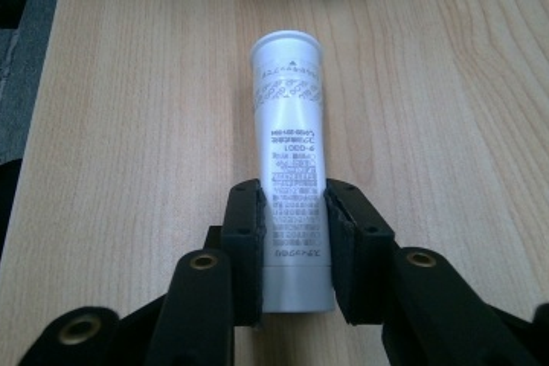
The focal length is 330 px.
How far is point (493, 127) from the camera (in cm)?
12.6
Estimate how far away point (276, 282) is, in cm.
7.8
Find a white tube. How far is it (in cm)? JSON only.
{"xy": [287, 52], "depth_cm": 10.7}
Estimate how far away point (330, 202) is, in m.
0.082
